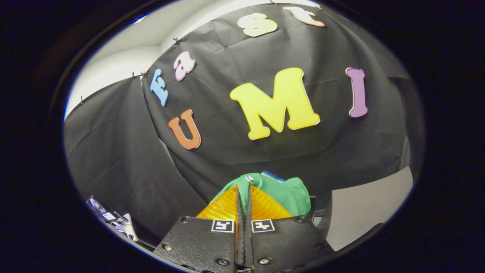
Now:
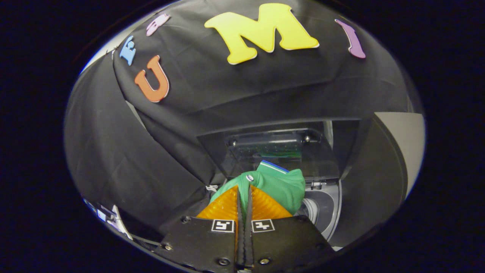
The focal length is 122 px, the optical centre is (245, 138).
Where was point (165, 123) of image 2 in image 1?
[193, 165]
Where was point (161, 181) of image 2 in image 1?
[180, 207]
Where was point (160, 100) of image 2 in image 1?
[192, 149]
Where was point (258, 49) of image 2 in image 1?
[271, 129]
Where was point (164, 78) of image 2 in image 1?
[196, 133]
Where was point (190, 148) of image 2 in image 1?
[211, 187]
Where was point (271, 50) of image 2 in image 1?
[280, 130]
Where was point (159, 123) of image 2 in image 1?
[187, 164]
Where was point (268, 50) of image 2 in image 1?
[278, 130]
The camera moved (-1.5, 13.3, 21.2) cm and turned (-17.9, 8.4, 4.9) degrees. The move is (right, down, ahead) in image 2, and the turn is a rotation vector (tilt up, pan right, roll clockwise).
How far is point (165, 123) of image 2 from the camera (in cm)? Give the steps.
In image 1: (193, 165)
Lens distortion: too large to triangulate
Depth by eye ≈ 70.4 cm
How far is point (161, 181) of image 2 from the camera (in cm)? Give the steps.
In image 1: (180, 207)
Lens distortion: too large to triangulate
Depth by eye ≈ 76.7 cm
